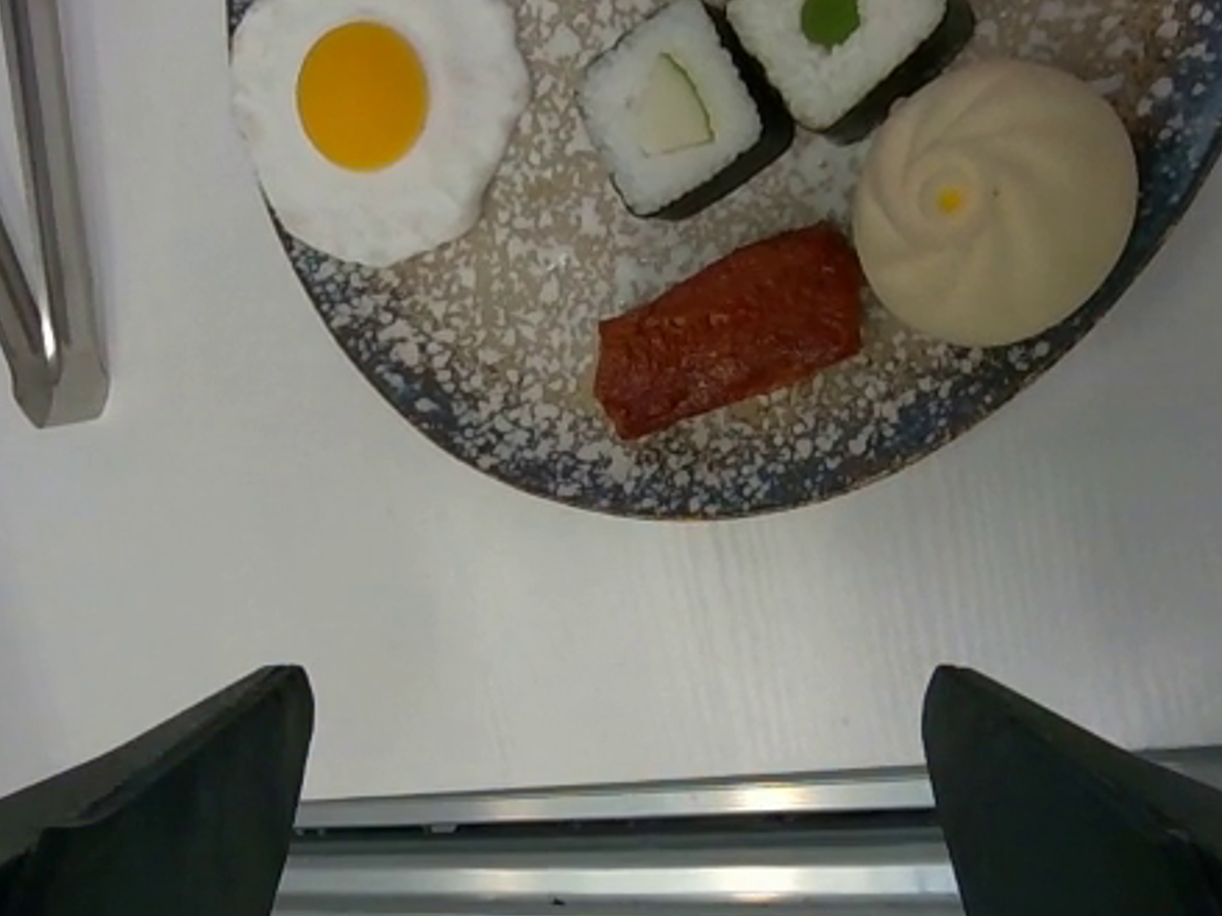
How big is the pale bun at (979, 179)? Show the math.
Actual span ≈ 5.6 cm
Endpoints: (920, 90), (1068, 312)
Apparent span = √((1068 − 920)² + (312 − 90)²) = 267 px
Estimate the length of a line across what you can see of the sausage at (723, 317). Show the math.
Actual span ≈ 3.4 cm
Endpoints: (705, 269), (753, 397)
Apparent span = √((753 − 705)² + (397 − 269)²) = 137 px
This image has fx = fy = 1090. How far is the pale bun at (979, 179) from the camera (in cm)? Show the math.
Distance = focal length × actual span ÷ apparent span = 1090 × 5.6 ÷ 267 = 22.9 cm
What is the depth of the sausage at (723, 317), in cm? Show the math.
Distance = focal length × actual span ÷ apparent span = 1090 × 3.4 ÷ 137 = 27.1 cm
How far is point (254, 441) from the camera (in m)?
0.373
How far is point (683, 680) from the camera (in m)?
0.323
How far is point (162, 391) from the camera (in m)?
0.386
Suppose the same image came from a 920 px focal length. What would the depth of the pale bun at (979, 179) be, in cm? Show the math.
Distance = focal length × actual span ÷ apparent span = 920 × 5.6 ÷ 267 = 19.3 cm
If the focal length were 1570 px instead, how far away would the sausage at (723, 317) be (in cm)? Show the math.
Distance = focal length × actual span ÷ apparent span = 1570 × 3.4 ÷ 137 = 39.0 cm
